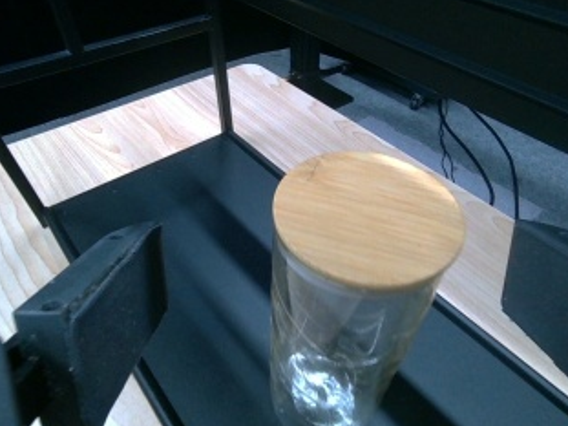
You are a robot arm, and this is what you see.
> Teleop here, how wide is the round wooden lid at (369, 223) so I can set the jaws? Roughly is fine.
6 centimetres
